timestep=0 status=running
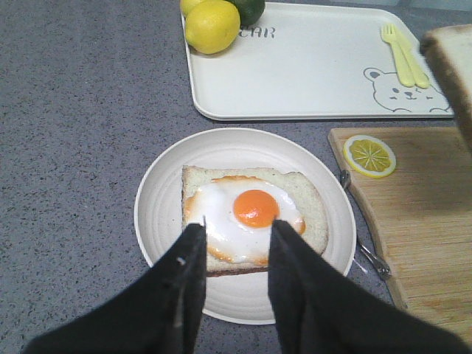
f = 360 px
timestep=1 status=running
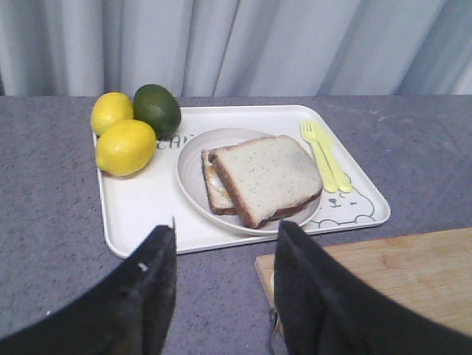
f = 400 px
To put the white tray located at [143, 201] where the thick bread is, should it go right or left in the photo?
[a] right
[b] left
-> a
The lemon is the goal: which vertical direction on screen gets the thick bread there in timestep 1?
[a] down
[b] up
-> b
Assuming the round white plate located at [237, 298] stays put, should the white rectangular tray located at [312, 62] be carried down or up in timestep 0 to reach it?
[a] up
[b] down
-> b
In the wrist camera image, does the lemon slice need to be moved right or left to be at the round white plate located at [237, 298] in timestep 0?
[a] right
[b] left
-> b
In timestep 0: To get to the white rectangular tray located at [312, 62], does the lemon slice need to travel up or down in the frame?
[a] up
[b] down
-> a
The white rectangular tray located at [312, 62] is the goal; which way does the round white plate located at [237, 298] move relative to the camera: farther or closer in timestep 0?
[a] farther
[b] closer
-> a
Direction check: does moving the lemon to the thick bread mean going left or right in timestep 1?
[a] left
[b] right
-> b
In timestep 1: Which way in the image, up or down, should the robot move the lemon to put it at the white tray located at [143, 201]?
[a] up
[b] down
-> b
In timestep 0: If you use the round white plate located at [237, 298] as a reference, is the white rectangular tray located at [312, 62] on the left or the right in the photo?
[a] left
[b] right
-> b
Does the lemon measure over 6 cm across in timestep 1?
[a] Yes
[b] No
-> a
